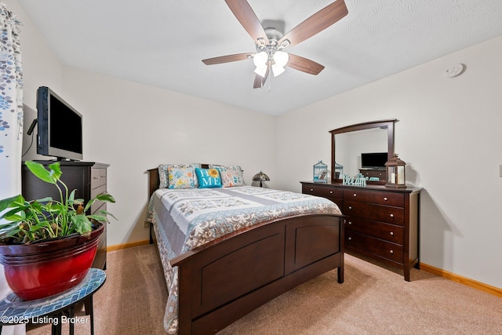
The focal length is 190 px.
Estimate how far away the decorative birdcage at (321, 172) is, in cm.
338.6
